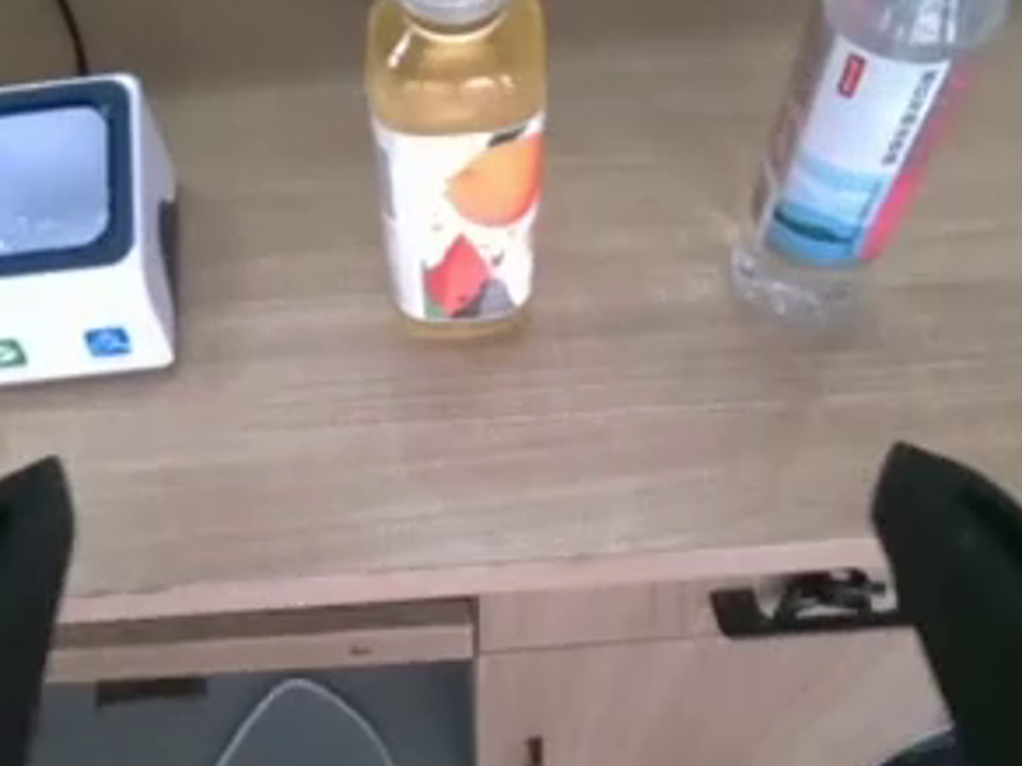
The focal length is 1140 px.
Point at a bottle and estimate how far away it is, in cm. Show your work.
Location: (432, 96)
Edges: (376, 131), (544, 131)
Size in the image = 544 − 376 = 168 px
Actual size ≈ 5.8 cm
Distance = focal length × actual size ÷ size in the image = 1140 × 5.8 ÷ 168 = 39.4 cm
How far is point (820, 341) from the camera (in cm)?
48.3
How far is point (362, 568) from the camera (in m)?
0.438
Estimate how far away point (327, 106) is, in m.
0.530
